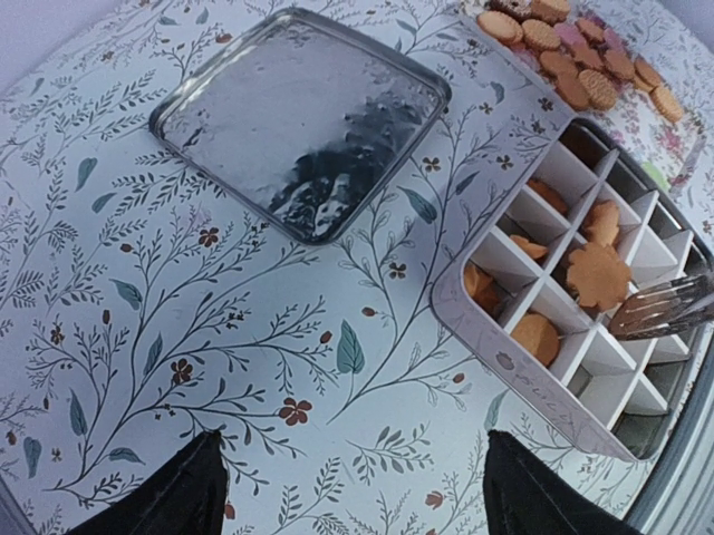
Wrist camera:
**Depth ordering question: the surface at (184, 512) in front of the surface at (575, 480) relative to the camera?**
Yes

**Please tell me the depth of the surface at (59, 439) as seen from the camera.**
Looks like 19.1 cm.

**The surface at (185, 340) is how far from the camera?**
Around 22.2 cm.

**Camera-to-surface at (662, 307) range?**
It's roughly 16.6 cm from the lens.

